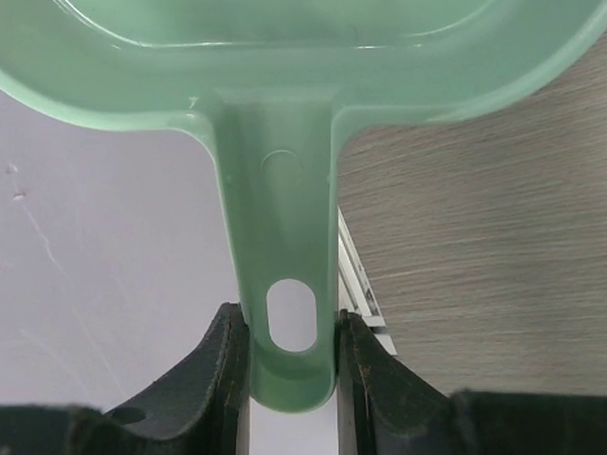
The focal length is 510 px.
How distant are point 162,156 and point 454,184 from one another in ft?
0.652

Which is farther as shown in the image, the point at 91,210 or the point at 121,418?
the point at 91,210

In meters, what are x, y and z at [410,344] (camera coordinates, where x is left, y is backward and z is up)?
(-0.084, -0.396, -0.092)

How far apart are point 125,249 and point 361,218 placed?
0.165 m

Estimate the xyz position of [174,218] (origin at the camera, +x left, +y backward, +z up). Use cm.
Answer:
(9.1, -36.1, 0.6)

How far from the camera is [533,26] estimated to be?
4.19 inches

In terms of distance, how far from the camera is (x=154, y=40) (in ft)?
0.438

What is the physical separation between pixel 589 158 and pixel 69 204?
0.296 metres

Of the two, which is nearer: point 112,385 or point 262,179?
point 262,179

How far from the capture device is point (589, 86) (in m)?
0.258

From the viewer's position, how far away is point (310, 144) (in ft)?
0.358

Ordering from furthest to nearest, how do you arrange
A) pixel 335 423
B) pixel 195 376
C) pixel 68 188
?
pixel 335 423, pixel 68 188, pixel 195 376

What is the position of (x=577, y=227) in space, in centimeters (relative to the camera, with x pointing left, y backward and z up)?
(-15.7, -28.9, 0.0)

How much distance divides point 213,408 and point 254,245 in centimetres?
5.0

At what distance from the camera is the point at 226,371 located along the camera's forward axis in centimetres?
9.3

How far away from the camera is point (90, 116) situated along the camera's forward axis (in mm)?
103

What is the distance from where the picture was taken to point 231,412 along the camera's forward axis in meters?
0.086

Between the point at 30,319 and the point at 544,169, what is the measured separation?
0.299 metres

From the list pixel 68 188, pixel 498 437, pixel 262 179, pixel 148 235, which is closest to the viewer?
pixel 498 437

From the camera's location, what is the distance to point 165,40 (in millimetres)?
133

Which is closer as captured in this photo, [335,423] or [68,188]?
[68,188]

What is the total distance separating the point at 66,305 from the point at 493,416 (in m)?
0.303

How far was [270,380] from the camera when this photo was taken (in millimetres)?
136
